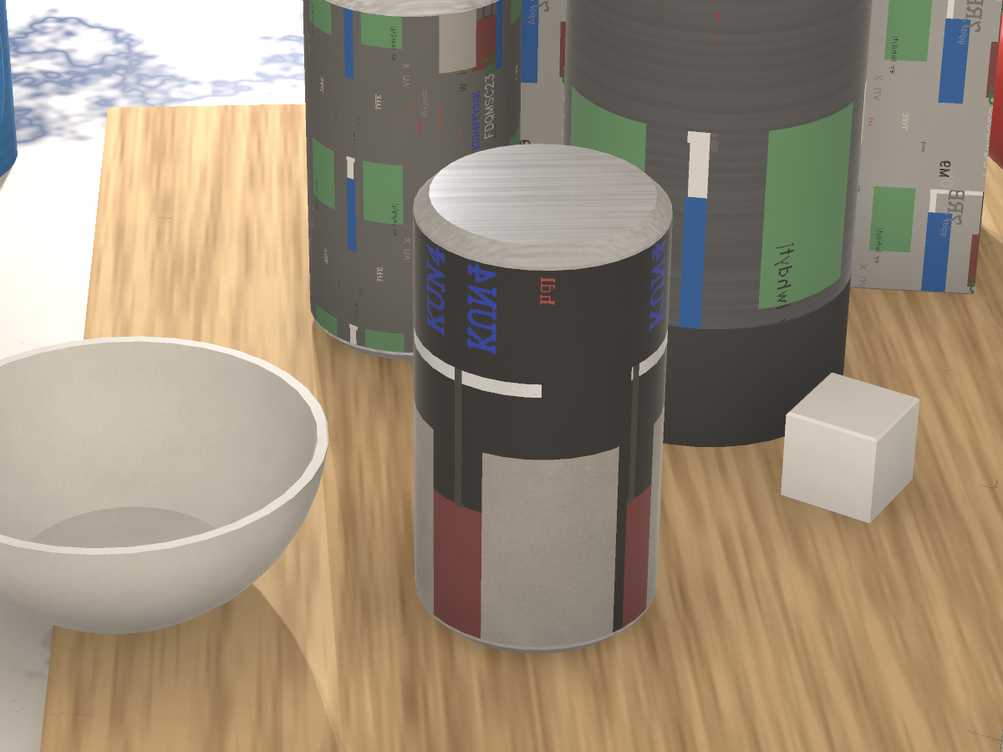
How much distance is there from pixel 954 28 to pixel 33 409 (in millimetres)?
308

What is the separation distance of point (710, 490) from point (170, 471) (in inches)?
6.14

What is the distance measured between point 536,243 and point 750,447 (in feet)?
0.574

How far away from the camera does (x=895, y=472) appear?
856 millimetres

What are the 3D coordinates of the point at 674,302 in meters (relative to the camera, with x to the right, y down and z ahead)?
(0.050, -0.021, 0.864)

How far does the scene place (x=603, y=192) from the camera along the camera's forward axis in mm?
758

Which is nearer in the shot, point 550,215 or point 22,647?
point 550,215

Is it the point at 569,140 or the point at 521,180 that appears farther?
the point at 569,140

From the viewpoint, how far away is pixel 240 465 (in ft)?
2.757

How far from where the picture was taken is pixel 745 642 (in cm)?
79.9

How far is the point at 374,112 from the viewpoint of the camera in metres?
0.886

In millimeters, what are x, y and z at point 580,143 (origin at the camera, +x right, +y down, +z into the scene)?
(23, -67, 864)

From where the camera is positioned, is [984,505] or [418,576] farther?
[984,505]

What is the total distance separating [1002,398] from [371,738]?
25.6 centimetres

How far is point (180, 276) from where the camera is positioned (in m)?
0.977

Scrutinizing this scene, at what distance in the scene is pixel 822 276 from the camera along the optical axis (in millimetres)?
873

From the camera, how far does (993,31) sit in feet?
3.036
